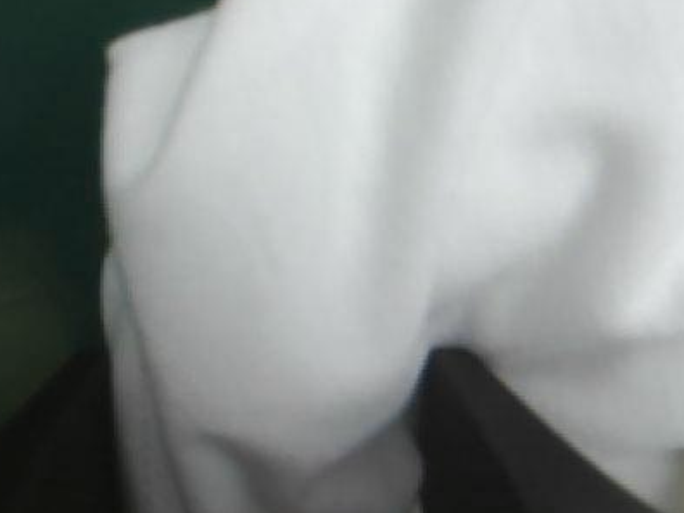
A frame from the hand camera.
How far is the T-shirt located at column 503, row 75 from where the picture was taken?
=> ~10.7 centimeters
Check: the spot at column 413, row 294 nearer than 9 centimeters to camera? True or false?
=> false
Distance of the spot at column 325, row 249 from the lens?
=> ~10.4 centimeters
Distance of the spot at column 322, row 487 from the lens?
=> ~11.8 centimeters
